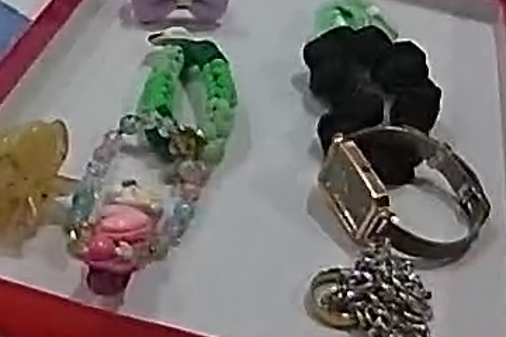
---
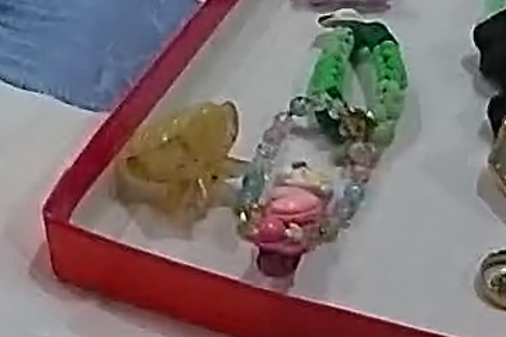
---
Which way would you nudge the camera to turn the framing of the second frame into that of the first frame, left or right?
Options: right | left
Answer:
right
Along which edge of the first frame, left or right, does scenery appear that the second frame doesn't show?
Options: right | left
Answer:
right
